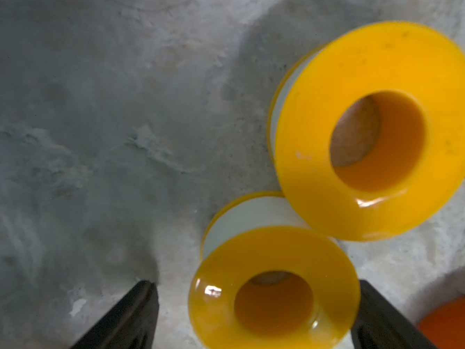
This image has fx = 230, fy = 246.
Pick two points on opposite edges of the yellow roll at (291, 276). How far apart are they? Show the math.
Actual span ≈ 5.5 cm
Edge pixels: (194, 276), (356, 276)
Apparent span = 356 - 194 = 162 px
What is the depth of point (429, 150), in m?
0.069
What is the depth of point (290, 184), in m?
0.072
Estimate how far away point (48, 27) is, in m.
0.082
